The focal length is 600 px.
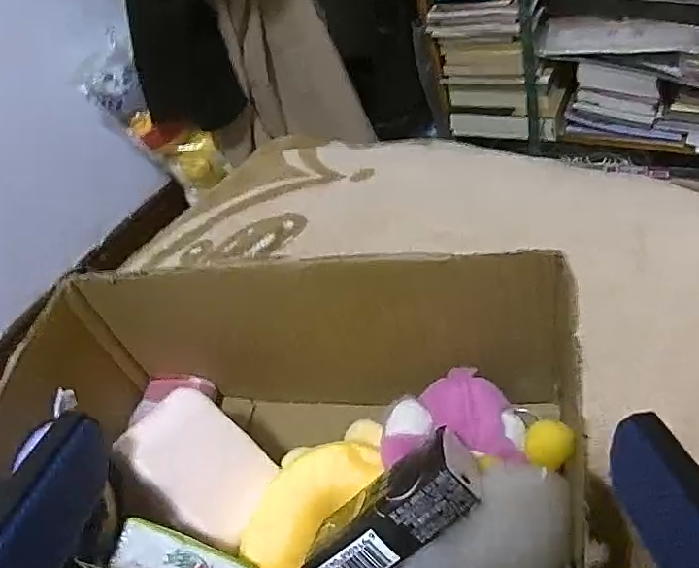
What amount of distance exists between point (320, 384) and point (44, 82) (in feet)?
3.450

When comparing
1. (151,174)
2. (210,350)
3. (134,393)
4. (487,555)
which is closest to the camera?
(487,555)

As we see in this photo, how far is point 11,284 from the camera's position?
111.2 centimetres

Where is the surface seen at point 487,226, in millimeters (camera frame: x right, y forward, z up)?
(99, 421, 41)

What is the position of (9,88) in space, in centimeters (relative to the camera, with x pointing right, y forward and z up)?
(-67.1, 99.4, 37.1)

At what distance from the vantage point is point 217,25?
99.1cm

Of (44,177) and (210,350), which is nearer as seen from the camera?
(210,350)

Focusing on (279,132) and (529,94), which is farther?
(279,132)

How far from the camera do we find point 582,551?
0.141 meters

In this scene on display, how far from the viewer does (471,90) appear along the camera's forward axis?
1.043 metres

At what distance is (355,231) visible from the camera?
1.507 feet

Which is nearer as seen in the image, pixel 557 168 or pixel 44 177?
pixel 557 168

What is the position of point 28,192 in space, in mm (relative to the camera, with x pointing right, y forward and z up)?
(-659, 1094, 178)

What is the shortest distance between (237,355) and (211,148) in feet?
3.014

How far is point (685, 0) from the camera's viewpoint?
2.587 feet

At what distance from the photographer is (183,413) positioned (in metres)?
0.263

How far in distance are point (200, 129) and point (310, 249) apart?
2.445ft

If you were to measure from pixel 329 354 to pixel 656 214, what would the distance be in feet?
0.845

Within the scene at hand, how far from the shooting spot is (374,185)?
0.498 meters

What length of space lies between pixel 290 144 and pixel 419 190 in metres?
0.246

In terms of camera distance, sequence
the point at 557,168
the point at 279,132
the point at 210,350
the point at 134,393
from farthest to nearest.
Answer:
the point at 279,132, the point at 557,168, the point at 134,393, the point at 210,350

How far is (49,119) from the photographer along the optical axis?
108.2cm

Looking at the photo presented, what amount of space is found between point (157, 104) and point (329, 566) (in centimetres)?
103.0
